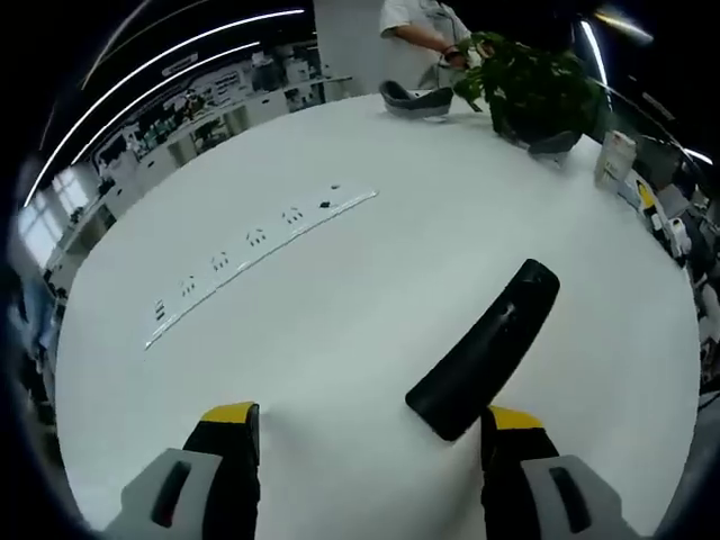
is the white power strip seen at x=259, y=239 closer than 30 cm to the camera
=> Yes.
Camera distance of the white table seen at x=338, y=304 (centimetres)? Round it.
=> 17 cm.
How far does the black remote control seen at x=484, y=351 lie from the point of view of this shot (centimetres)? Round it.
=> 13 cm.
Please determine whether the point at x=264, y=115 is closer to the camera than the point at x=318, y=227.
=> No.
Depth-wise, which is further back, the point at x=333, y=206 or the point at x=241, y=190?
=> The point at x=241, y=190.
